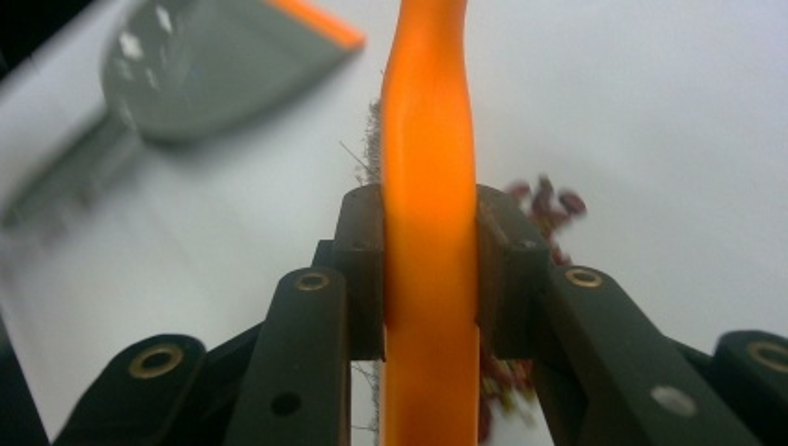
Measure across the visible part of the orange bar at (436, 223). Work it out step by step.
Actual size ≈ 1.8 cm
Opposite edges: (385, 223), (474, 223)
Size in pixels = 474 - 385 = 89 px
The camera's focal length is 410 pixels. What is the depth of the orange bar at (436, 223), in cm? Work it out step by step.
Depth = focal length × actual size / size in pixels = 410 × 1.8 / 89 = 8.3 cm
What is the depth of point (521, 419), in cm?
18.0
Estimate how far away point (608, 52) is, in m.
0.229
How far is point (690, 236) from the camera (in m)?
0.187
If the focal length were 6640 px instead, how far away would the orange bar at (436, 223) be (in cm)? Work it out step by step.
Depth = focal length × actual size / size in pixels = 6640 × 1.8 / 89 = 134.3 cm
